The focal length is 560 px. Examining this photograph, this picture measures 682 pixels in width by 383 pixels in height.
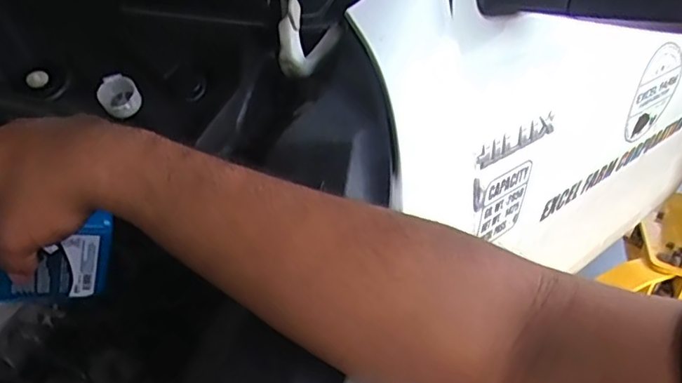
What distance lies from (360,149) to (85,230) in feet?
0.644

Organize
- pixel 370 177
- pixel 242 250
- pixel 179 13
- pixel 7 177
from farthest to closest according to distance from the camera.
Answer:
pixel 179 13 > pixel 370 177 > pixel 7 177 > pixel 242 250

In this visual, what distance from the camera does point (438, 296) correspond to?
0.859 feet

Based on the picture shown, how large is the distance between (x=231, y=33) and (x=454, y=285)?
1.103 feet

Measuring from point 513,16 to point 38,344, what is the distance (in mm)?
676

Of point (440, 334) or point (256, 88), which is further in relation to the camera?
point (256, 88)

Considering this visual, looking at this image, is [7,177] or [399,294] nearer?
[399,294]

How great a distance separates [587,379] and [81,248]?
317 millimetres

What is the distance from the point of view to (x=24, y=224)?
0.311 metres

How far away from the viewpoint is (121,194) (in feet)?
0.952

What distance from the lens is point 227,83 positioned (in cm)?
51.2

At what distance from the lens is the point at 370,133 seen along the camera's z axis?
41.7 centimetres

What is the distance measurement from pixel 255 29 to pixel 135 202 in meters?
0.269

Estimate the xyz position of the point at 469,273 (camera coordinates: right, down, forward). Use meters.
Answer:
(0.061, 0.039, 0.267)

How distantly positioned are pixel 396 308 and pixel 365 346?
0.025 metres

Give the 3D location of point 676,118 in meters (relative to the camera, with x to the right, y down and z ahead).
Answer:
(0.741, -0.162, 1.230)

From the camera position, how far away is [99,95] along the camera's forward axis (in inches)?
19.59

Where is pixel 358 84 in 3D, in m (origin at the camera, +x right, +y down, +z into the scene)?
(0.014, -0.089, 0.462)

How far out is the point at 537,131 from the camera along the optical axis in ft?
2.753

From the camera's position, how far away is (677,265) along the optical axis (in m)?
1.601

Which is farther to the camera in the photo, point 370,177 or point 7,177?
point 370,177

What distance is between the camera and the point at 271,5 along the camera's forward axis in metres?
0.483

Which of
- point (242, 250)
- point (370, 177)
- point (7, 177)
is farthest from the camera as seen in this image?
point (370, 177)
